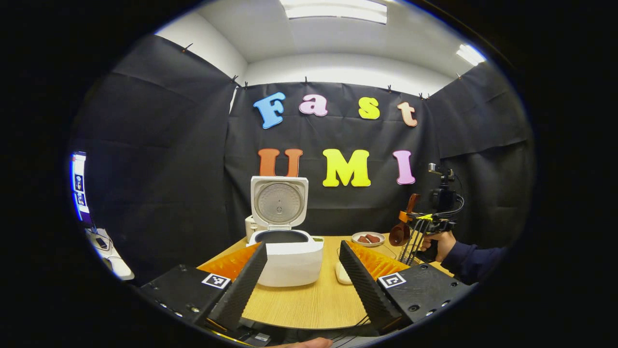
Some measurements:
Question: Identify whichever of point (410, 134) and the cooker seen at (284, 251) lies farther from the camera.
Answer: point (410, 134)

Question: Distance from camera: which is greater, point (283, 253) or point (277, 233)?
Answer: point (277, 233)

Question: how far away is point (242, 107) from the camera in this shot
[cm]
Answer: roughly 103.9 centimetres

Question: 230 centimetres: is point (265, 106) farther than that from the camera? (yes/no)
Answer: no

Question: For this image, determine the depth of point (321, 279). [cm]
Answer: roughly 41.4 centimetres

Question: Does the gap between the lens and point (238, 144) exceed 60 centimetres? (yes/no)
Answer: yes

